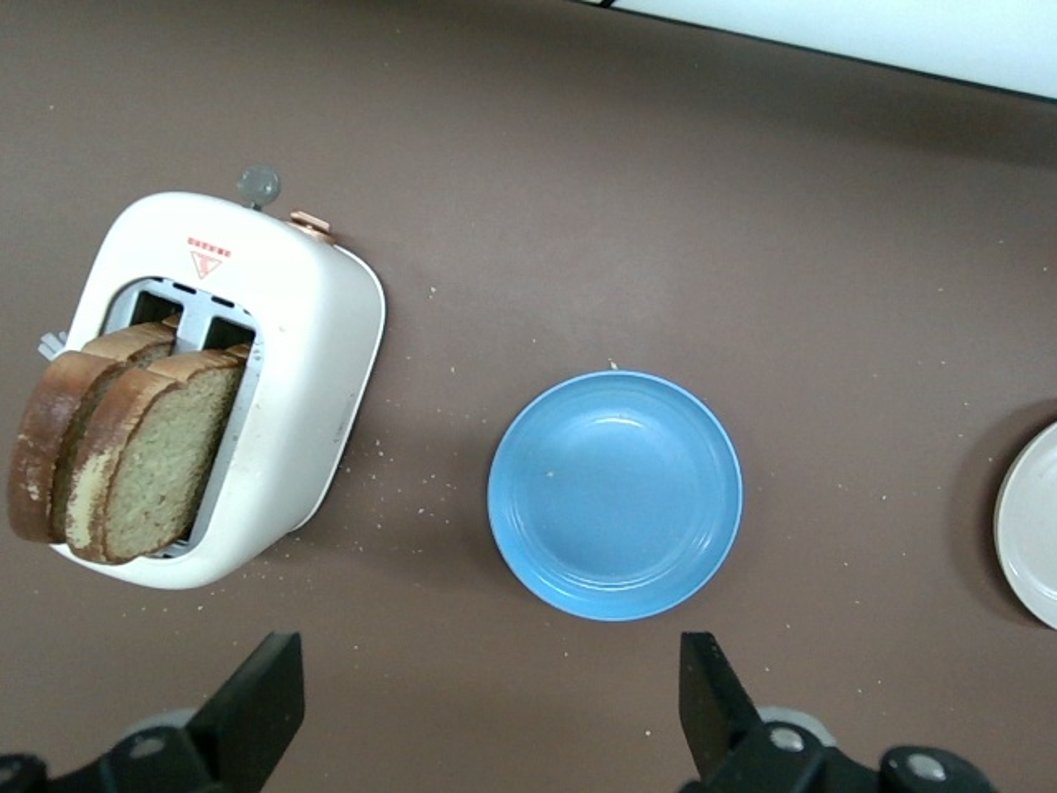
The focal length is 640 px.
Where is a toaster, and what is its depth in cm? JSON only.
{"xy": [248, 276], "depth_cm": 34.2}
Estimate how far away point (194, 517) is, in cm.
37.2
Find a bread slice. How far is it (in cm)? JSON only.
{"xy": [152, 436], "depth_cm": 29.8}
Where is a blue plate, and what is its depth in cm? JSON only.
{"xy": [615, 483], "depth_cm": 51.4}
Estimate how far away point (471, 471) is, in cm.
51.7
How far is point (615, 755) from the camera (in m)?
0.54
